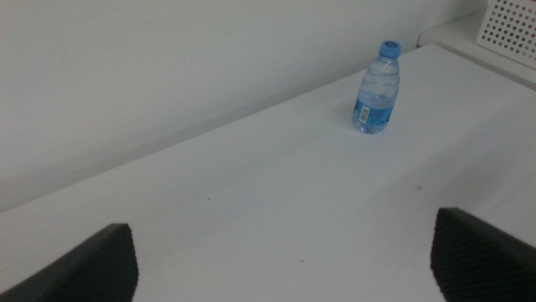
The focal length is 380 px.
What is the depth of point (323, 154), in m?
0.642
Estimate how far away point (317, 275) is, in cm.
48.6
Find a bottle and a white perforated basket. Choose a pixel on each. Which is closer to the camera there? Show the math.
Bottle: pixel (378, 88), depth ≈ 63.4 cm
White perforated basket: pixel (511, 24), depth ≈ 89.1 cm
Comparison: 63.4 < 89.1
Closer: bottle
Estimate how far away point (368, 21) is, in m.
0.846
